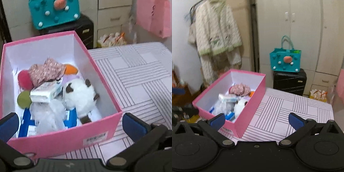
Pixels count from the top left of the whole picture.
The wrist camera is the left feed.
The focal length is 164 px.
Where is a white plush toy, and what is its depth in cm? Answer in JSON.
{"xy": [79, 94], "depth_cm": 34.0}
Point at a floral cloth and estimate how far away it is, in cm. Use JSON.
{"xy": [46, 71], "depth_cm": 37.1}
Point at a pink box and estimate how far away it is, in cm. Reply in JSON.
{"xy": [60, 140], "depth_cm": 25.5}
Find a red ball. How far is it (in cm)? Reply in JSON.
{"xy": [24, 79], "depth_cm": 42.3}
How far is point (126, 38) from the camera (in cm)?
136.8
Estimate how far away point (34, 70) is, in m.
0.40
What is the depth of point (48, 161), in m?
0.06
